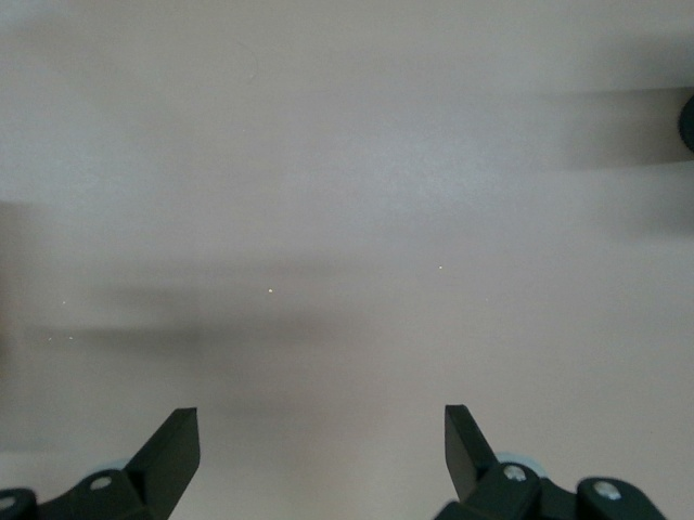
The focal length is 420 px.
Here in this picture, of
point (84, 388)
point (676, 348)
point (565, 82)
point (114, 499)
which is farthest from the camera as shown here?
point (84, 388)

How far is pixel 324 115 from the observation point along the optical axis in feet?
1.885

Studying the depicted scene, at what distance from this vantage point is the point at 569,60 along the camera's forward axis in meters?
0.555

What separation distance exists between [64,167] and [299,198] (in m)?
0.341

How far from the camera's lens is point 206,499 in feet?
2.149

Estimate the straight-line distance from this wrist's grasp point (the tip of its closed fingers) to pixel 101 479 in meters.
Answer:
0.079

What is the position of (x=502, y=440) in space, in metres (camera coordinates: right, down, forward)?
(0.229, 0.269, 0.626)

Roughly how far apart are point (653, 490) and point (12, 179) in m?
1.051

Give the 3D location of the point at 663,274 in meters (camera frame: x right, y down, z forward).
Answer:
(0.442, 0.018, 0.586)

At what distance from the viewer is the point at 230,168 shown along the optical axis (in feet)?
1.927

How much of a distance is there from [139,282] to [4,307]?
21.3 centimetres

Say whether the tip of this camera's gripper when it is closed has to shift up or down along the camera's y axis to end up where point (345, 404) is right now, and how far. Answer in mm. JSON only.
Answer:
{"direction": "down", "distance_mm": 154}

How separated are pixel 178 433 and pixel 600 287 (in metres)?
0.616

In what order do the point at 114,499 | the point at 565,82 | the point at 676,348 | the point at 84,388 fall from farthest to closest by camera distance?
the point at 84,388
the point at 676,348
the point at 565,82
the point at 114,499

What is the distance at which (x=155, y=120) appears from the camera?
0.582 m

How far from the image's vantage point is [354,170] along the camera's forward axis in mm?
583

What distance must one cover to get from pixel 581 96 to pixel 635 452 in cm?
52.4

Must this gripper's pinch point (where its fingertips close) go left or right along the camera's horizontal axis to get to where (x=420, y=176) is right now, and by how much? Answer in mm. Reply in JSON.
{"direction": "right", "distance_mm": 108}

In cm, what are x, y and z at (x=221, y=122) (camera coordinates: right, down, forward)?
(-17.7, -19.3, 58.0)

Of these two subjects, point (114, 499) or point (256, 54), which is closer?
point (114, 499)

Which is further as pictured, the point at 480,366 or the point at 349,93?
the point at 480,366

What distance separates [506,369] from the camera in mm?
612

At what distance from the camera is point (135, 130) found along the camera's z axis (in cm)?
58.4

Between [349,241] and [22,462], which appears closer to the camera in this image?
[349,241]

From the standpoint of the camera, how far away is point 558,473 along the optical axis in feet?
2.065

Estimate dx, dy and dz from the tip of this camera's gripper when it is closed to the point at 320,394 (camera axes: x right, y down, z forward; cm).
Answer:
(-3.3, 13.9, 46.2)

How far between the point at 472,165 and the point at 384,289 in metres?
0.212
